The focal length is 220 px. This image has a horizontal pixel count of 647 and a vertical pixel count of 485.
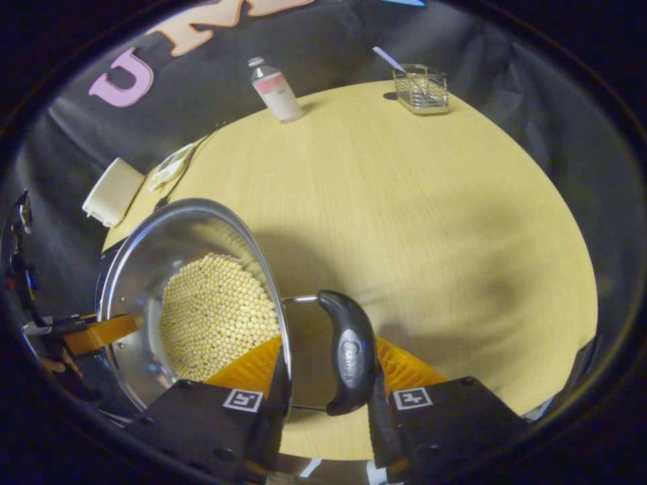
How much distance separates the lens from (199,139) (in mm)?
539

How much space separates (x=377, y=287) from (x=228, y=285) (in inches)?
5.57

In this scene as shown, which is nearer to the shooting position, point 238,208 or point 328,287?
point 328,287

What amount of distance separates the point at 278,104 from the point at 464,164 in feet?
1.159

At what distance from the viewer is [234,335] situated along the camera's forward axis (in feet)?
0.541

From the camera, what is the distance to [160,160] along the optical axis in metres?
0.570

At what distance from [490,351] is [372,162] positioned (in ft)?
0.941

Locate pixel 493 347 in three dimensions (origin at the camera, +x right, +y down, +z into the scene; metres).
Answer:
(0.155, 0.108, 0.128)

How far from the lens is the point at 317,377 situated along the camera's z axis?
0.512ft

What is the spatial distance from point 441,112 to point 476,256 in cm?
30.4

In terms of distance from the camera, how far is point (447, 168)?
0.230 meters

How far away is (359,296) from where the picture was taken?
0.193m

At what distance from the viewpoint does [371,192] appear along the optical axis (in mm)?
245

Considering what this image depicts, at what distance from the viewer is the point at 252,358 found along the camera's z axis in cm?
9.7

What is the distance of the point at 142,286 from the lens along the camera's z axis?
0.191 meters

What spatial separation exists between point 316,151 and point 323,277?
226 mm

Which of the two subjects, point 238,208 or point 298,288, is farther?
point 238,208

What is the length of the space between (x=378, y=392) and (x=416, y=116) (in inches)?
16.54

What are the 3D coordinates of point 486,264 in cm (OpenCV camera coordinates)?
(16.0, 2.3, 16.7)

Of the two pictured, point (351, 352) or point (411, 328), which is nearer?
point (351, 352)

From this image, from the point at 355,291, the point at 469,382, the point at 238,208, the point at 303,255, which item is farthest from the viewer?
the point at 238,208

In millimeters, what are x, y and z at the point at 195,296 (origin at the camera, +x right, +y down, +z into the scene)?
(-135, 64, 194)

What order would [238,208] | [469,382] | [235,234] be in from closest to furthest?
[469,382], [235,234], [238,208]
